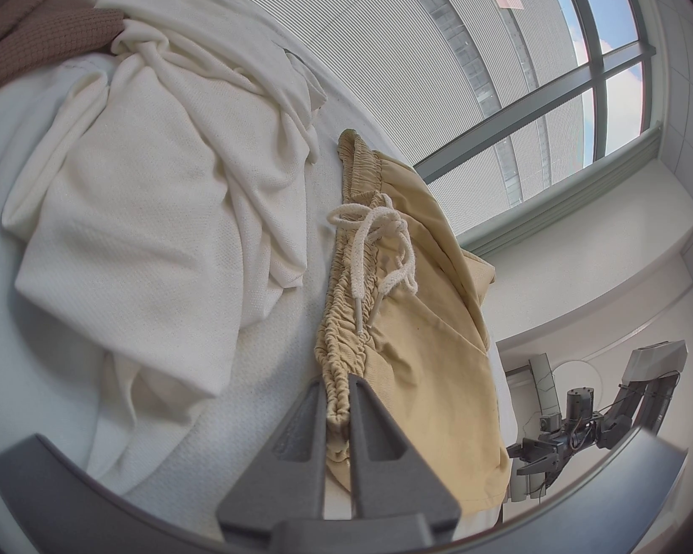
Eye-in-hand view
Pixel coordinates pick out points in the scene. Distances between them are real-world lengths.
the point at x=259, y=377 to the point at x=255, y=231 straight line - 5.6 cm
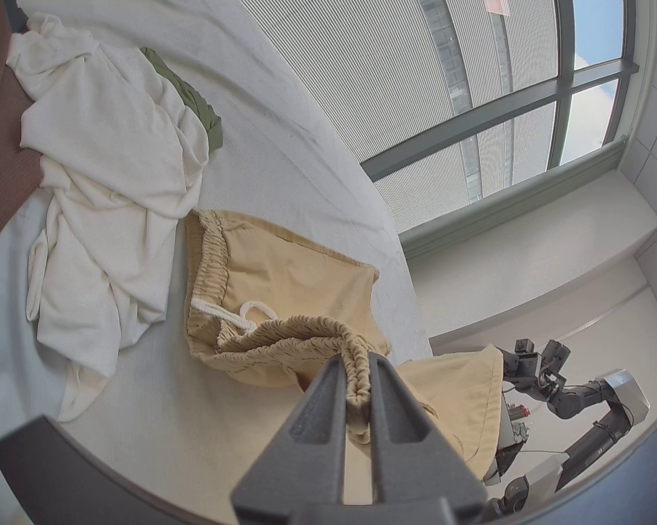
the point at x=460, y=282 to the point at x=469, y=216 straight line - 60.9 cm
